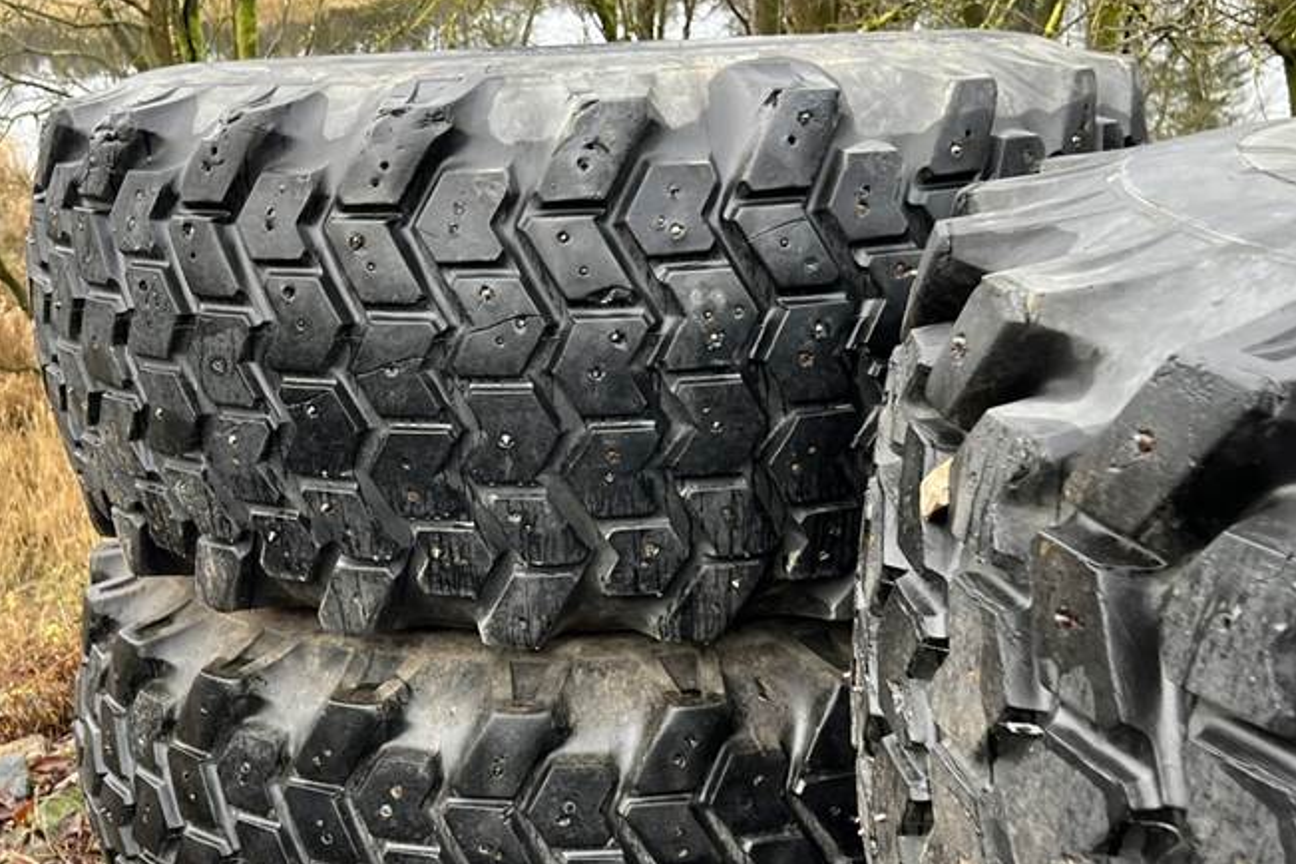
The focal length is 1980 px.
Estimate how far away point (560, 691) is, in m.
2.289
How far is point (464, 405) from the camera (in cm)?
212.2
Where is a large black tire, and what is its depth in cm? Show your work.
Location: (518, 313)
Edge pixels: (54, 395), (1139, 134)
Apparent size = √((1139 − 54)² + (395 − 134)²) = 1116 px
True size ≈ 121.6 cm
Depth = focal length × true size ÷ apparent size = 1980 × 121.6 ÷ 1116 = 215.7 cm
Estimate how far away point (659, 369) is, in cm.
209.3
